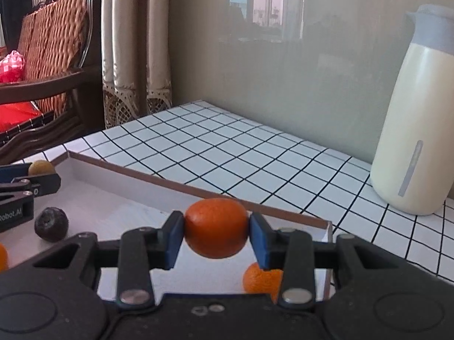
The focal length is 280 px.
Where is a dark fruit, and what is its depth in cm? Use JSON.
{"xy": [52, 224], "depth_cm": 24.5}
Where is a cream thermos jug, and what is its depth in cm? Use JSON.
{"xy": [430, 115], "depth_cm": 25.6}
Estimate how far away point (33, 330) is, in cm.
3.8
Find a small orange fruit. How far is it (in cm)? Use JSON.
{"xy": [216, 224], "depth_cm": 12.6}
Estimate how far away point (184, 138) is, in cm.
48.7
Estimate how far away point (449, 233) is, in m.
0.267
